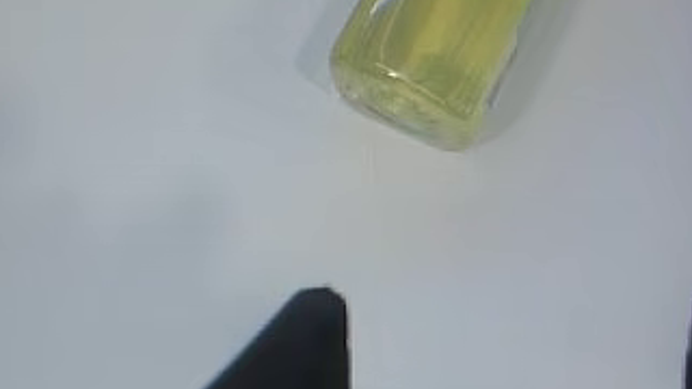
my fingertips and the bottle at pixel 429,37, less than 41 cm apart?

yes

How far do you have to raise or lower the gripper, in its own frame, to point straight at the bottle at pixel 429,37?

down by 5.2 cm

